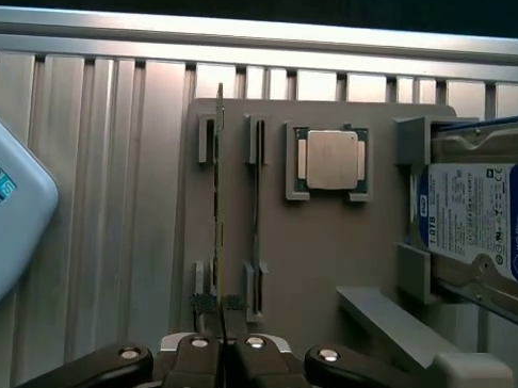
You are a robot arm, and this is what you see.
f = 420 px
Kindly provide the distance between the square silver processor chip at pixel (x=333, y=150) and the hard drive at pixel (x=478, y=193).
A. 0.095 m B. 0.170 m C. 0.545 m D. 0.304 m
A
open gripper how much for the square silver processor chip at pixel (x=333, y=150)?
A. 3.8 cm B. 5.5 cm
A
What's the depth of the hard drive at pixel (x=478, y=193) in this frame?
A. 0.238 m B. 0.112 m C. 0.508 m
A
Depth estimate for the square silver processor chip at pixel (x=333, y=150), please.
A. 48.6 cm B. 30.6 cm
B
